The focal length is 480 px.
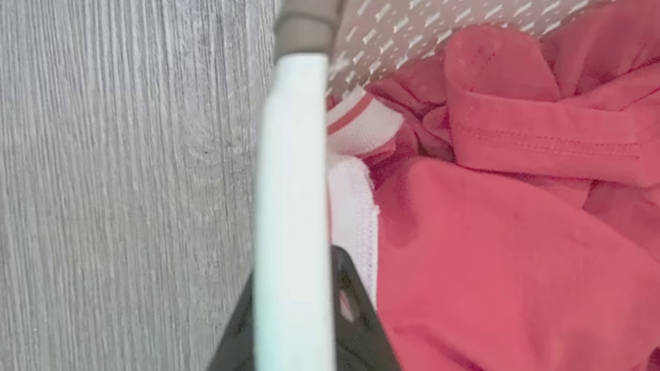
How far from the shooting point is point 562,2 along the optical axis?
0.180 m

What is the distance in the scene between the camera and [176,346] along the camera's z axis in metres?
0.214

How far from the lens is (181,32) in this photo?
0.226 m

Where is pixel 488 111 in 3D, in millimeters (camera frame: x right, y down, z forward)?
(58, -27, 177)

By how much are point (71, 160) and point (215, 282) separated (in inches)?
3.34

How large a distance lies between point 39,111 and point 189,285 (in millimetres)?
103

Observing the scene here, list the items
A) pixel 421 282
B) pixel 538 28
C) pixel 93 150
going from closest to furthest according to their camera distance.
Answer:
pixel 421 282 < pixel 538 28 < pixel 93 150

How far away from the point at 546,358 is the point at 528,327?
0.045 ft

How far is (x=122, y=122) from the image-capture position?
21.7 cm

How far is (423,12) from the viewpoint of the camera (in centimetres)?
16.8

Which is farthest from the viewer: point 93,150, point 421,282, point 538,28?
point 93,150

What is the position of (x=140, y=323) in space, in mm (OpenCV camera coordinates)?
(-86, 62, 211)

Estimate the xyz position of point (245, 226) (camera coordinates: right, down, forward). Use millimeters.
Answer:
(-41, 19, 225)

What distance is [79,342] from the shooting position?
0.671 ft

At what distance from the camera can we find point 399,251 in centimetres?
16.7

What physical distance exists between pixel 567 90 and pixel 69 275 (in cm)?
22.2

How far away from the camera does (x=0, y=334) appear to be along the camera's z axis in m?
0.198

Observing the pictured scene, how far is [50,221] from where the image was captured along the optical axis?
0.677ft

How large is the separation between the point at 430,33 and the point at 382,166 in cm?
5.2

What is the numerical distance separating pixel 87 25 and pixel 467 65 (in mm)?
169

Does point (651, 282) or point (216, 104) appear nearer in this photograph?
point (651, 282)

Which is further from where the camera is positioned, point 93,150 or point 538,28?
point 93,150
